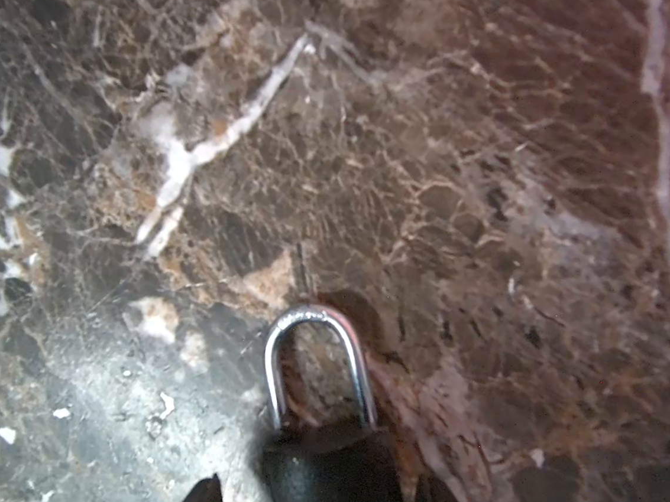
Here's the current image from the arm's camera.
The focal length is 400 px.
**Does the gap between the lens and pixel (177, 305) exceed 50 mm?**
Yes.

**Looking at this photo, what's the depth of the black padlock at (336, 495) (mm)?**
Approximately 91 mm.

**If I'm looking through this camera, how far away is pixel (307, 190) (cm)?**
Approximately 10.7 cm.

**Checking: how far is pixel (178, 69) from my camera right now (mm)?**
Approximately 112 mm.

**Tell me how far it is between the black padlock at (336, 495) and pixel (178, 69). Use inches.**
Approximately 4.4 in.

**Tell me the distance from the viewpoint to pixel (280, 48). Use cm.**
Approximately 10.9 cm.

